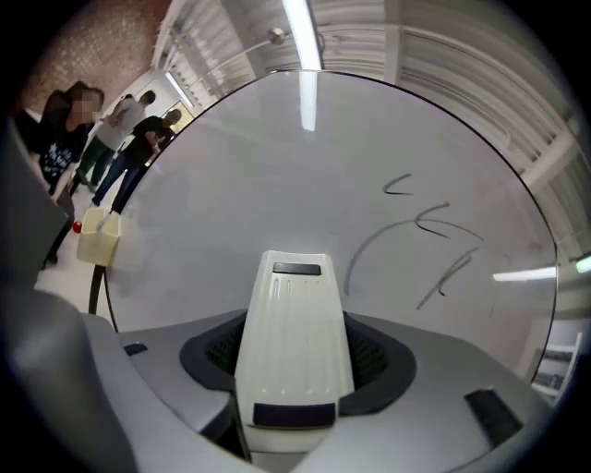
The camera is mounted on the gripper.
From the look of it, point (266, 167) is 14.9 centimetres from the camera.
From the viewpoint of this photo, point (411, 141) is 12.7 centimetres away.
For point (190, 270) versus point (330, 269), the deeper object is point (190, 270).
The camera sees point (418, 245) at a depth of 9.5 centimetres.
Point (300, 224) appears at a camera distance of 11.9 centimetres.
The actual distance between point (418, 245) and point (300, 224) is close to 10.3 centimetres.
